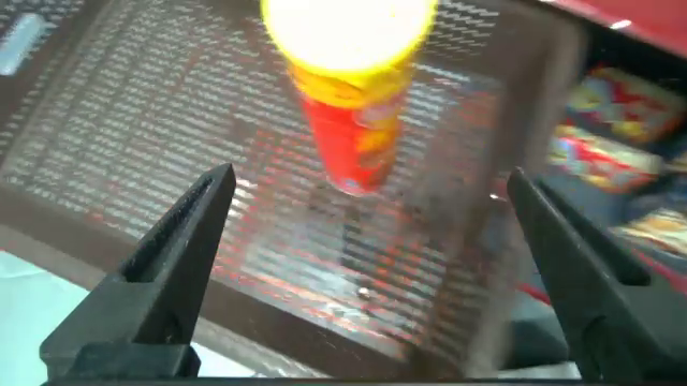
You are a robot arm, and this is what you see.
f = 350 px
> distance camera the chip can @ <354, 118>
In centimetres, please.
17.6 centimetres
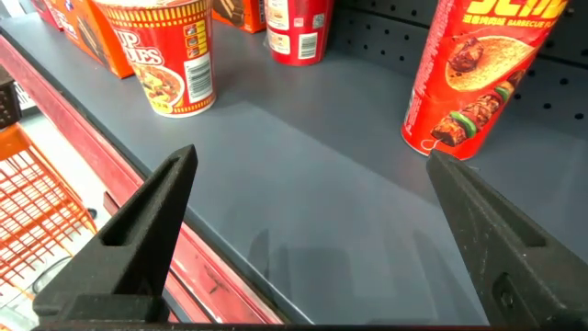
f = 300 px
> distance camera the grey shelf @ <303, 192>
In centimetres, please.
22.9 centimetres
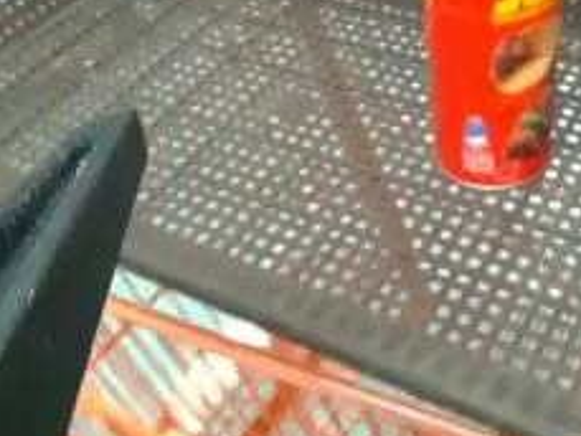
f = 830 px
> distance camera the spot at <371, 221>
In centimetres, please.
43.2 centimetres
